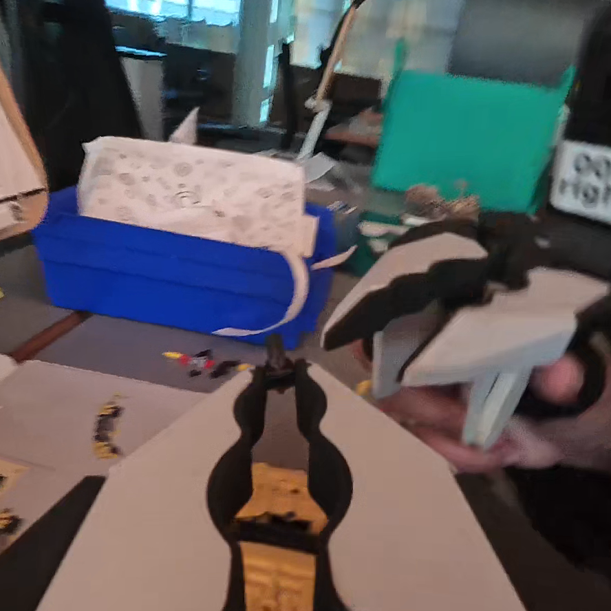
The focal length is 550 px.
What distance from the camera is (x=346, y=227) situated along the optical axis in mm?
1094

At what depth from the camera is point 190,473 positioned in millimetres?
91

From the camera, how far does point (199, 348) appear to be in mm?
546

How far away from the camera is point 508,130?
137.0 centimetres

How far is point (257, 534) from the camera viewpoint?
0.272 meters

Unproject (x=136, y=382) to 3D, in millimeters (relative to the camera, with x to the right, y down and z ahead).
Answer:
(-146, 69, 472)

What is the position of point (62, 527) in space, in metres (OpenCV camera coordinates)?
(-0.037, 0.034, 0.078)

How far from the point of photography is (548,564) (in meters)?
0.074

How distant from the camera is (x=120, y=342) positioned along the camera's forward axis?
53.7 cm

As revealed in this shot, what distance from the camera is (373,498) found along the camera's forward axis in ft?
0.283

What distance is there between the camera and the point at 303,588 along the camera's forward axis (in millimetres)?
213
